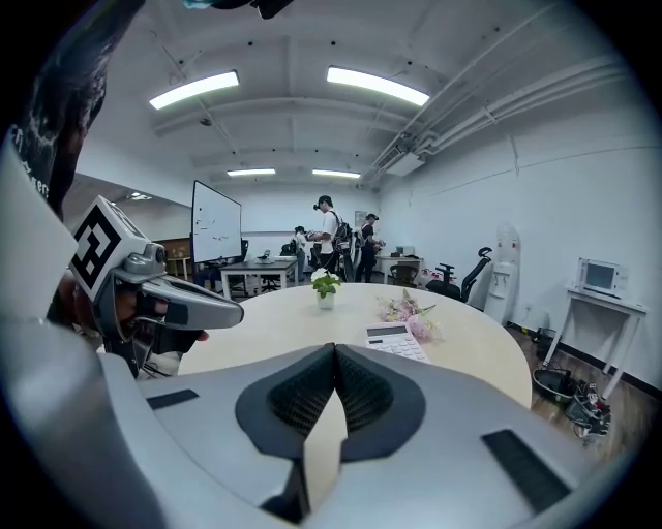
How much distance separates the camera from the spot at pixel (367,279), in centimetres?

~368.8 cm.

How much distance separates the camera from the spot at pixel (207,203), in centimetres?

~149.5 cm.

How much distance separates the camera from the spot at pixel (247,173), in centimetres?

~334.8 cm.

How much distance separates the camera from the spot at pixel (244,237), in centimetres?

~439.2 cm.

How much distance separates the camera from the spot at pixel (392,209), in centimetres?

~451.8 cm.

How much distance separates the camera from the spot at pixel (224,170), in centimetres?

~355.5 cm.

